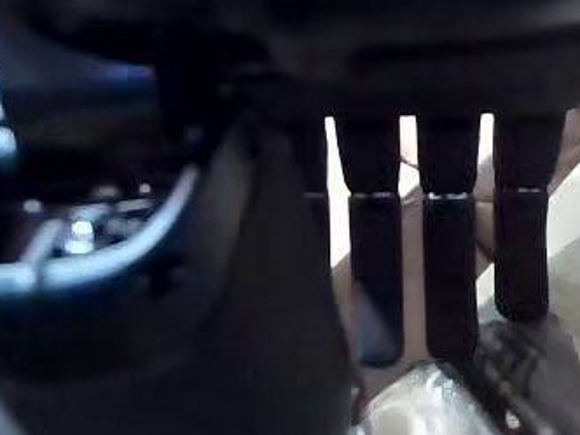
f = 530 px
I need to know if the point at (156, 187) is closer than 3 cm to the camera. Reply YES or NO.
NO.

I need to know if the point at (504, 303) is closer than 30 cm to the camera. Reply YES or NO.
YES.

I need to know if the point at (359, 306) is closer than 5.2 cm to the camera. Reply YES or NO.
NO.

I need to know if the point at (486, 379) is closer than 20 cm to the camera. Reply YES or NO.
YES.

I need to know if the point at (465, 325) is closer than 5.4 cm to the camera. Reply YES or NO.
NO.

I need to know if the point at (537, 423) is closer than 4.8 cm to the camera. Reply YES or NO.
NO.

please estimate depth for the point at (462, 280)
11.5 cm.

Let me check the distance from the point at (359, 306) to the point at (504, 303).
3.6 cm.

